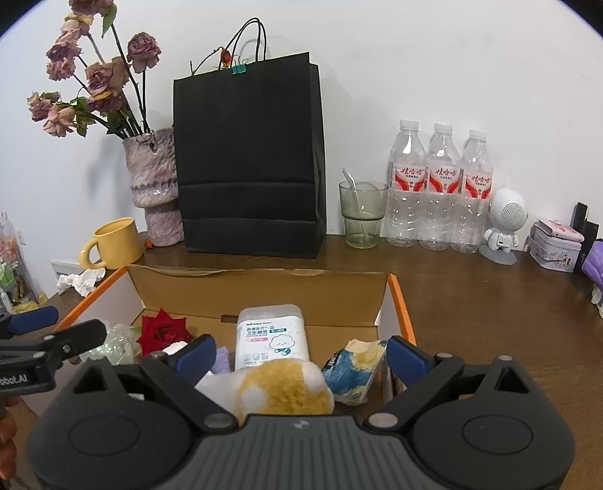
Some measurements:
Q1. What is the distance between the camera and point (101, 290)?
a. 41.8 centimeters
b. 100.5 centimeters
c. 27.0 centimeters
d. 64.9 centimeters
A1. c

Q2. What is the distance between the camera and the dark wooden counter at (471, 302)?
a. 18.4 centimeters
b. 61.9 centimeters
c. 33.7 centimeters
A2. c

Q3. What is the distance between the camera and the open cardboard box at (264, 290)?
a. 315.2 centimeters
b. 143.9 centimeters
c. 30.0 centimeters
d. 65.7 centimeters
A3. c

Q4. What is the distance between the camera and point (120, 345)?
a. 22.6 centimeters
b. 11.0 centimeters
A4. a

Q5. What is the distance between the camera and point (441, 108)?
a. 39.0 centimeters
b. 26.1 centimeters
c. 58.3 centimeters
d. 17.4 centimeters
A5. a

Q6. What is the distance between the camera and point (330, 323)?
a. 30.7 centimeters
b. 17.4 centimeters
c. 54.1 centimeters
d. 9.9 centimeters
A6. a

